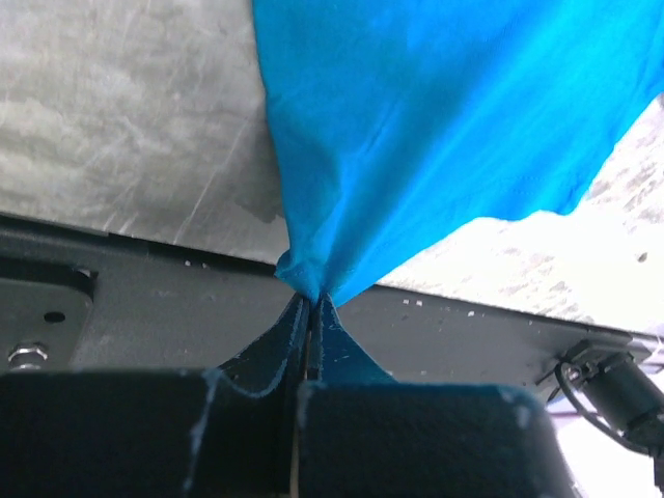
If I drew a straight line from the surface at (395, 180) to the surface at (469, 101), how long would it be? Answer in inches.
1.4

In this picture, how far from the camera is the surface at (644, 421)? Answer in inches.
15.2

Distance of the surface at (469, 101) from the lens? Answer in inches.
5.4

